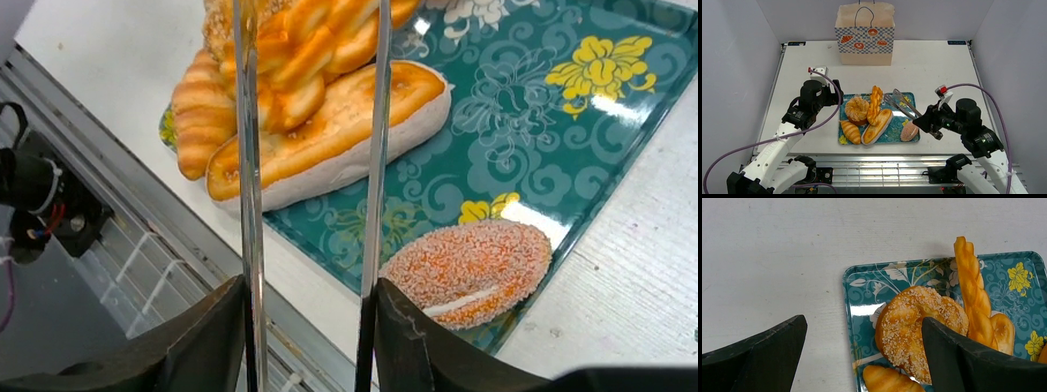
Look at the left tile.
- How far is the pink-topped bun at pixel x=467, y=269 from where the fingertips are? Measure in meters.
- The distance separating the pink-topped bun at pixel x=467, y=269 from the fingertips is 0.143 meters.
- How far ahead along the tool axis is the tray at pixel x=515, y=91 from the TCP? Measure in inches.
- In the pointing direction, the distance still to close between the jaws and the tray at pixel x=515, y=91 is 7.9 inches.
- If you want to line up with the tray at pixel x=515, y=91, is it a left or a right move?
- The tray at pixel x=515, y=91 is positioned to the gripper's right.
